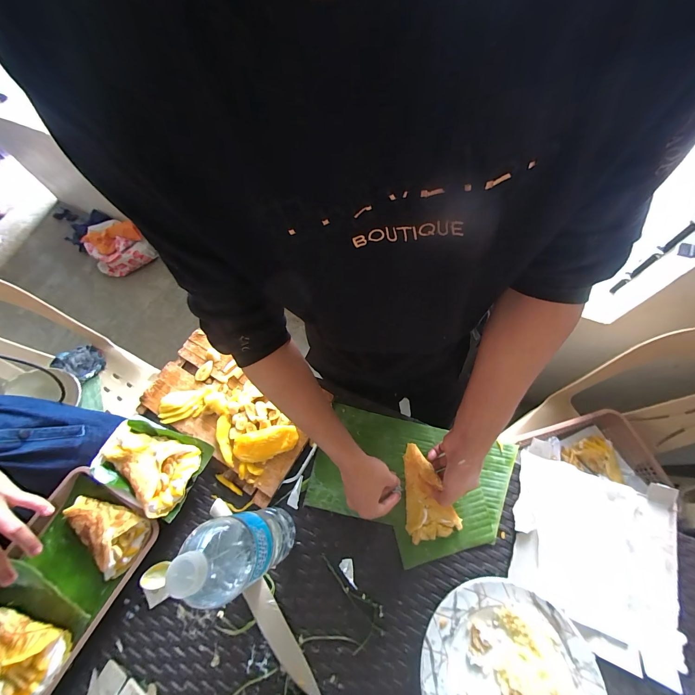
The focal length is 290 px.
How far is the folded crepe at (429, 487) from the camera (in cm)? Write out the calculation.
Edges: (408, 443), (454, 532)
Actual size: about 15.7 cm
Apparent size = sqrt((454 - 408)^2 + (532 - 443)^2) = 100 px
Depth = focal length * actual size / apparent size = 290 * 15.7 / 100 = 45.5 cm
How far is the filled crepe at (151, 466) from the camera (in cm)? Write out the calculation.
Edges: (102, 449), (186, 494)
Actual size: about 16.6 cm
Apparent size = sqrt((186 - 102)^2 + (494 - 449)^2) = 95 px
Depth = focal length * actual size / apparent size = 290 * 16.6 / 95 = 50.7 cm
